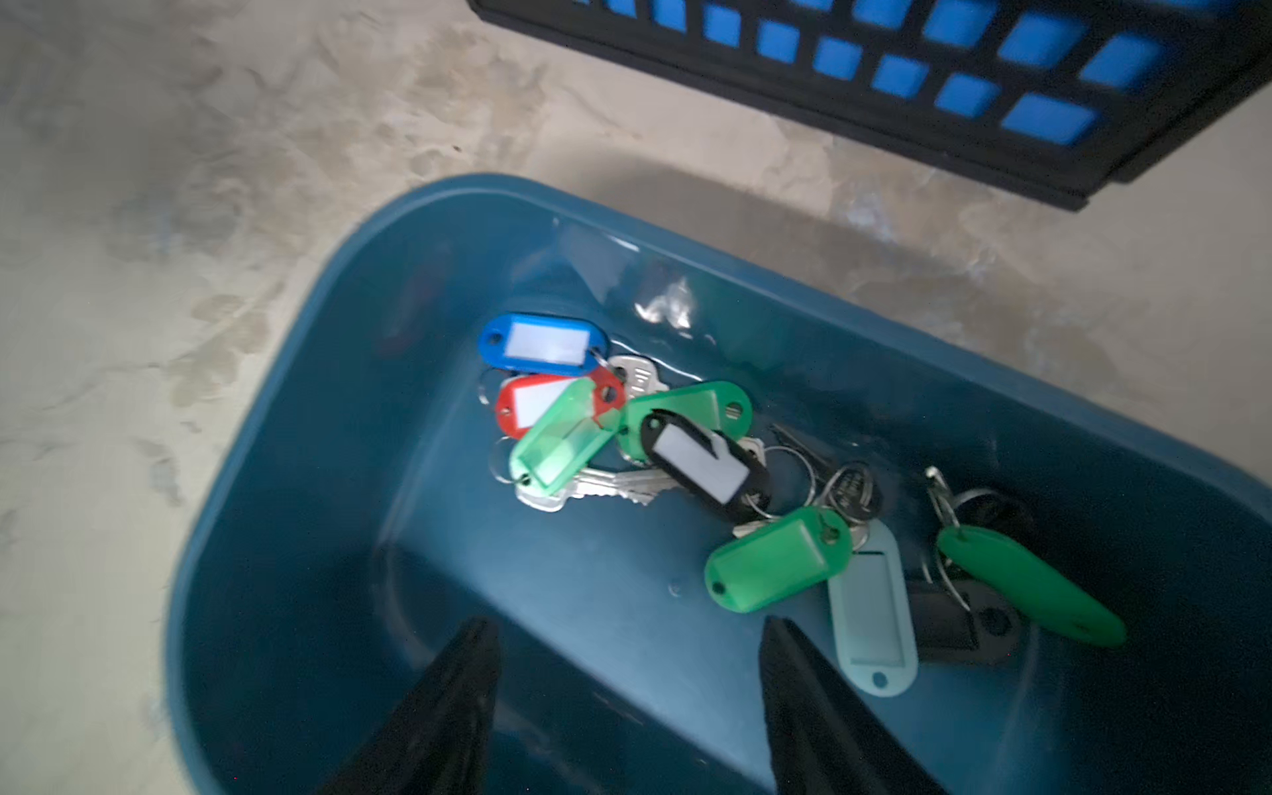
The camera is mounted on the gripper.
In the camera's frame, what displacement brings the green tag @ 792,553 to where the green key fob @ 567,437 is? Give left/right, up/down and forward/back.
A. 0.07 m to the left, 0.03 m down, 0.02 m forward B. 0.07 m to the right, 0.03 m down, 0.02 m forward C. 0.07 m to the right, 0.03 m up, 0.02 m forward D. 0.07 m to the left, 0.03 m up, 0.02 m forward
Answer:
D
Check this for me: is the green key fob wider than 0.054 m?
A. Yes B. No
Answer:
B
